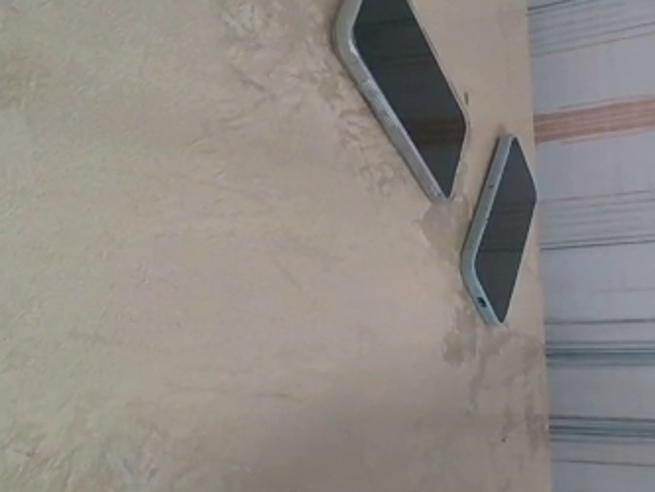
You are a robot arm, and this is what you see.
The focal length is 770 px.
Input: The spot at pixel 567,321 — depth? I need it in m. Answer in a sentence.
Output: From the lens, the spot at pixel 567,321 is about 0.738 m away.
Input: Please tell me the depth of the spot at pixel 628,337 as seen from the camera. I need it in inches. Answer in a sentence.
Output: The estimated depth of the spot at pixel 628,337 from the camera is 27.8 in.
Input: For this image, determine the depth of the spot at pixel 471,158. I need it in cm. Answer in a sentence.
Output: The camera sees the spot at pixel 471,158 at a depth of 55.9 cm.
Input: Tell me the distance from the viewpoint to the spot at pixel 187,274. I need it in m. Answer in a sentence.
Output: The estimated depth of the spot at pixel 187,274 from the camera is 0.306 m.
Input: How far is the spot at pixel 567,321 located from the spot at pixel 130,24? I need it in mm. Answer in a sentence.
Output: The spot at pixel 130,24 lies at a distance from the spot at pixel 567,321 of about 564 mm.
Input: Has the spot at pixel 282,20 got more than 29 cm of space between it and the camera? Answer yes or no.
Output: Yes
